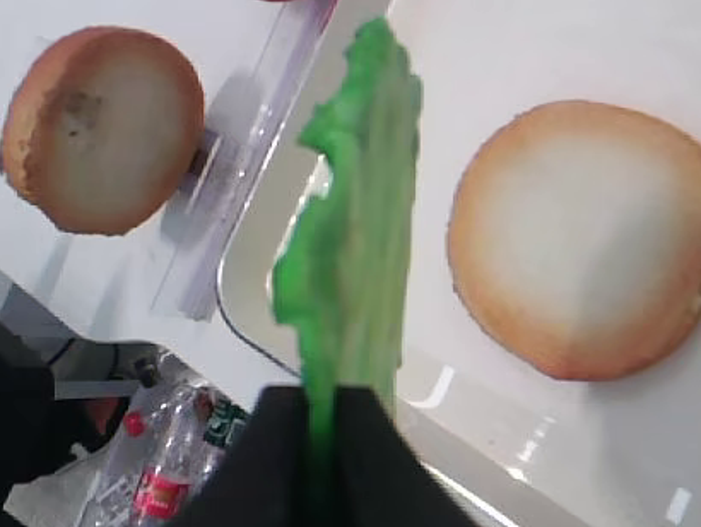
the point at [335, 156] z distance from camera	119 millimeters
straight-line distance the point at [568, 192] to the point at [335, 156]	197 millimeters
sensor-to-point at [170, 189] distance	395 millimeters
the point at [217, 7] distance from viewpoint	416 millimeters
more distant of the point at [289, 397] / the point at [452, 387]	The point at [452, 387]
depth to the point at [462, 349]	330 millimeters
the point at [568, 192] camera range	299 millimeters
